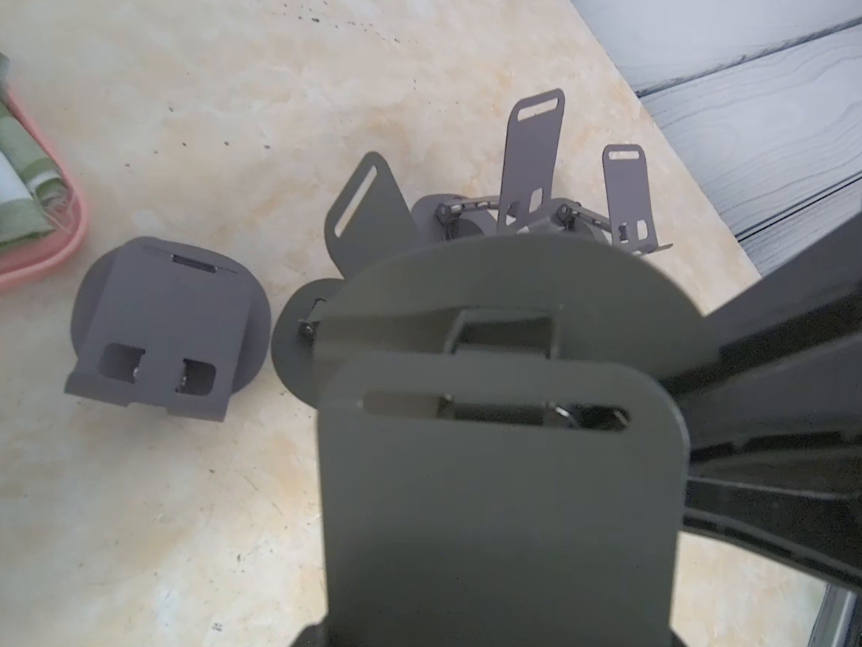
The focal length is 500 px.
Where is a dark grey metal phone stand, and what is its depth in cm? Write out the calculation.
Location: (172, 305)
Endpoints: (156, 405), (184, 244)
Size in the image = √((184 - 156)² + (405 - 244)²) = 163 px
Real size ≈ 7.7 cm
Distance from the camera = focal length × real size / size in the image = 500 × 7.7 / 163 = 23.6 cm
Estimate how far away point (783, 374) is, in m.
0.078
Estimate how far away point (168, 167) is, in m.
0.274
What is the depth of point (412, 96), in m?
0.405
